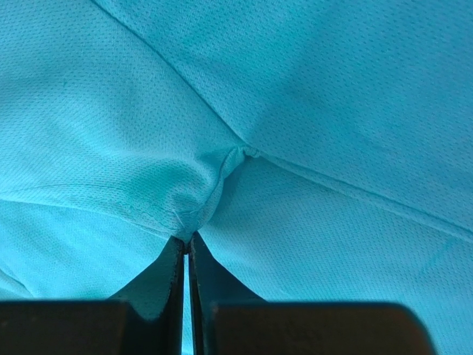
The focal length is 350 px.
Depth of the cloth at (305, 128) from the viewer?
about 119 mm
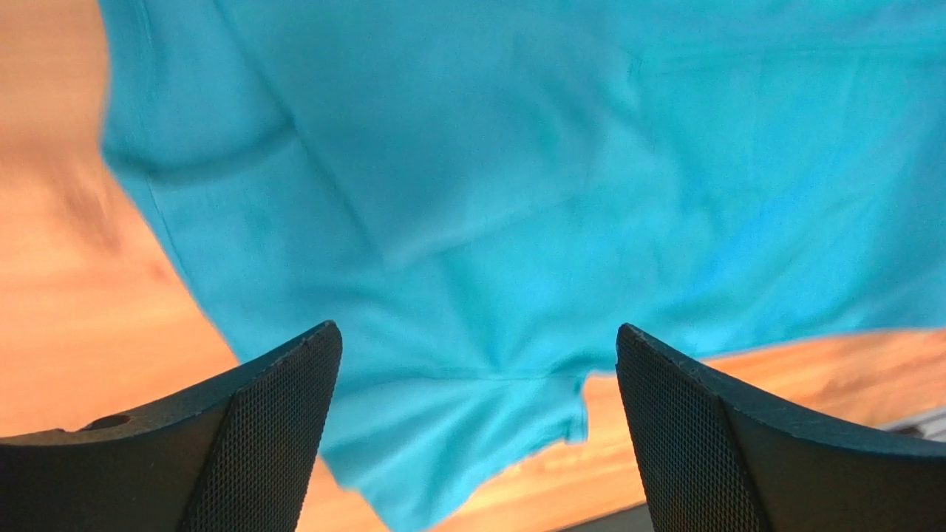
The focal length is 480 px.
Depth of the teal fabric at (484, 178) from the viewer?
about 230 mm
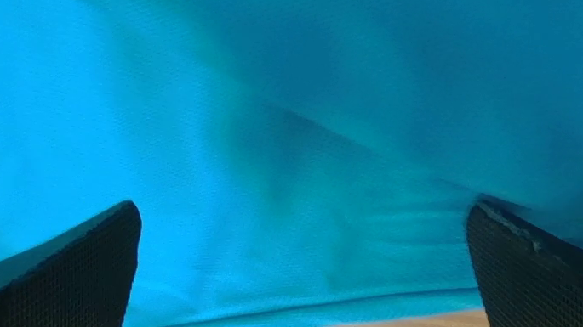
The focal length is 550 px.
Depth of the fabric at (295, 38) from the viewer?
about 143 mm
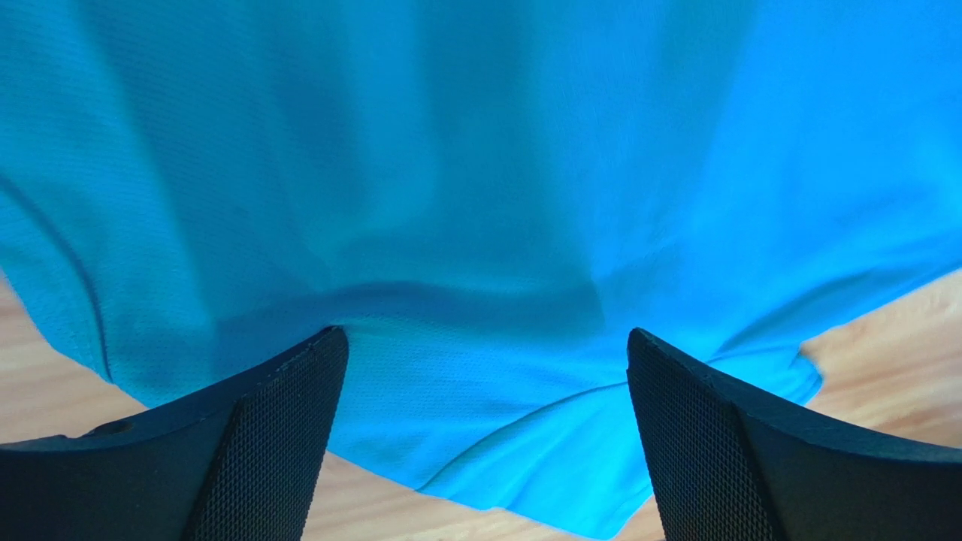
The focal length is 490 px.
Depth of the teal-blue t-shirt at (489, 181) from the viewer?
about 134 mm
